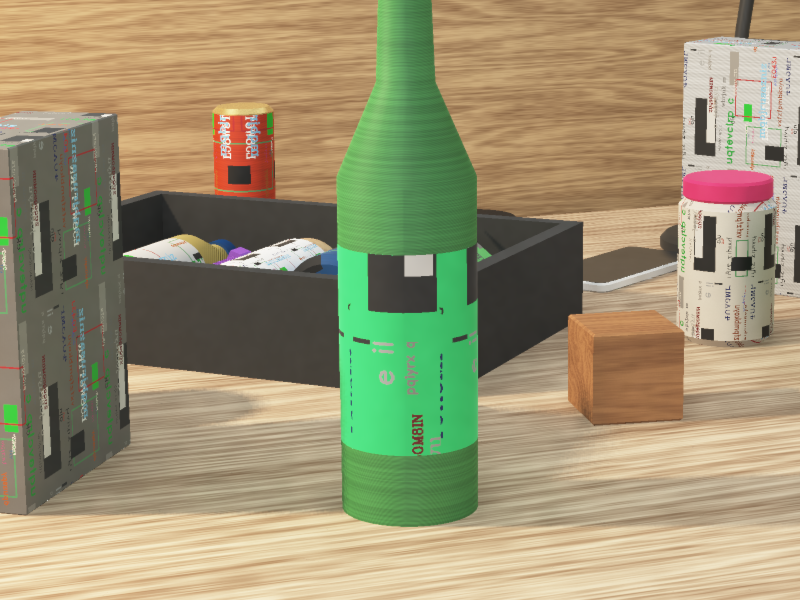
Find the distance between the jar at (726, 258) and the camera. Give it in metres. Digits only. -> 1.52
The cube at (625, 367) vs the phone at (626, 268): is the first one nearer the camera? -> yes
Out of the box at (60, 303) and the point at (137, 393), which is closer in? -> box at (60, 303)
How far does the box at (60, 303) sit from the cube at (625, 367) in metres? Digits only. -> 0.36
Work out whether the point at (546, 248) or the point at (441, 411) is the more distant one. -> point at (546, 248)
Which one is more distant from the lens: the point at (396, 256) or the point at (662, 33)? -> point at (662, 33)
Give me the depth of the point at (401, 180). Give it in metres. Digits only. -> 1.12
In this picture, how far from the camera is the point at (463, 180) in metres? Digits only. -> 1.13
